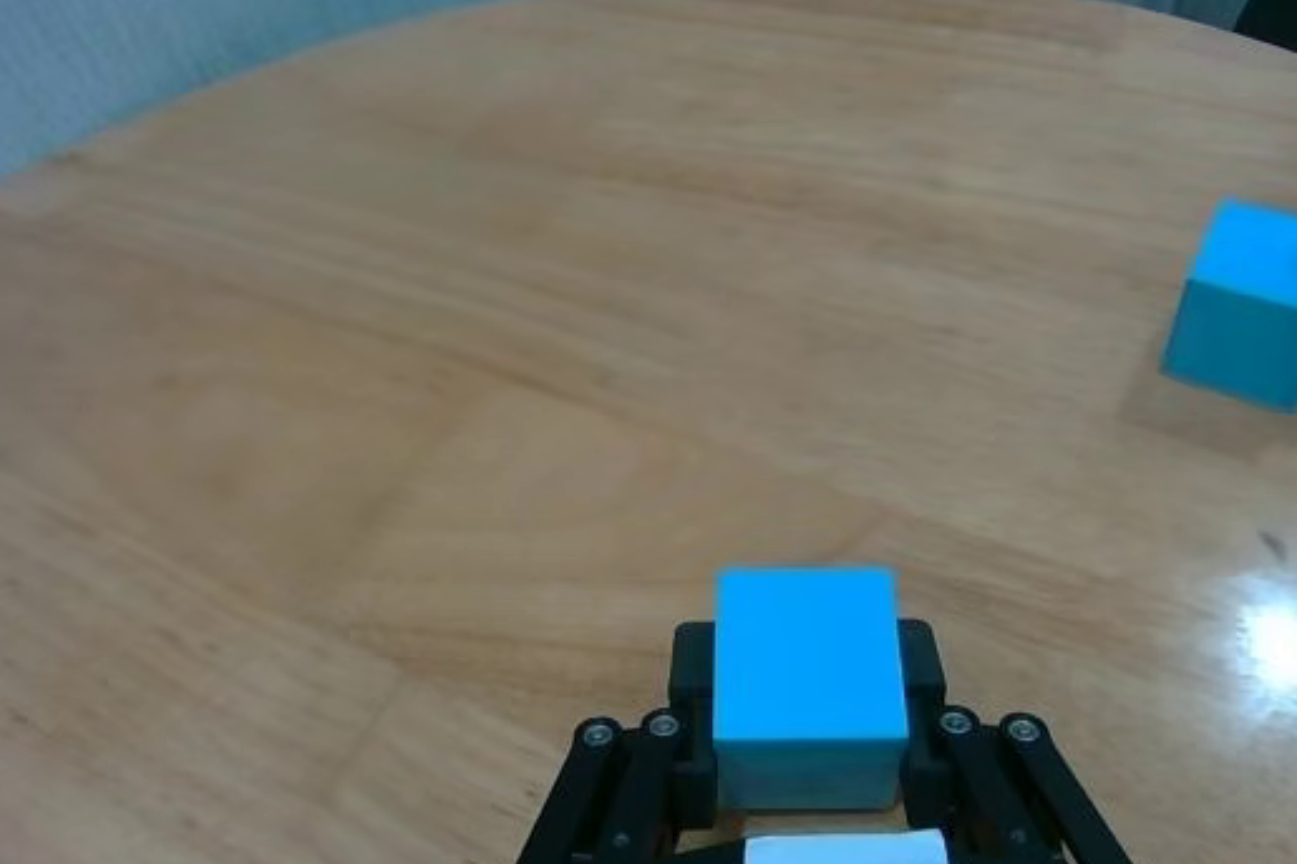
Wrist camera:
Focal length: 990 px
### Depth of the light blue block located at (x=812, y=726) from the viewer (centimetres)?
14.5 centimetres

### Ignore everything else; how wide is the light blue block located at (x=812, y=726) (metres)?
0.028 metres

